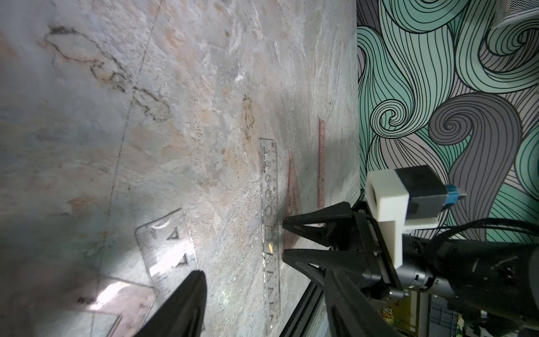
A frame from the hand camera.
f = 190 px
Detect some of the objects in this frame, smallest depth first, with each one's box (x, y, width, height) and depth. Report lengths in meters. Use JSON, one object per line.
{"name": "clear plastic stencil ruler", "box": [135, 208, 78, 129], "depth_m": 0.123}
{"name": "clear plastic stencil ruler", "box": [260, 138, 20, 196], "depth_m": 0.209}

